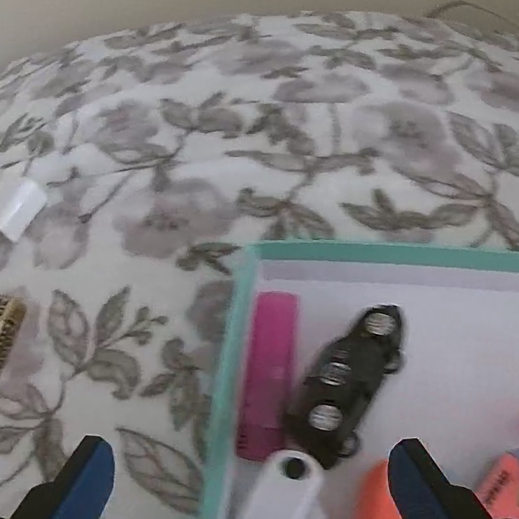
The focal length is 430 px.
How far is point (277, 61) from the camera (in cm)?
31.7
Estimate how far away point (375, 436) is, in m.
0.184
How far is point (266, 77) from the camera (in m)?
0.308
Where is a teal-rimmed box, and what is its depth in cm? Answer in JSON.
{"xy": [223, 391], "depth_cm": 17.6}
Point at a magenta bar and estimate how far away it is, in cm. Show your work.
Pixel: (272, 370)
Opposite edges: (255, 460), (279, 291)
Size in pixels = √((279 - 255)² + (460 - 291)²) = 171 px
Real size ≈ 8.1 cm
Distance from the camera = focal length · real size / size in pixels = 430 · 8.1 / 171 = 20.4 cm
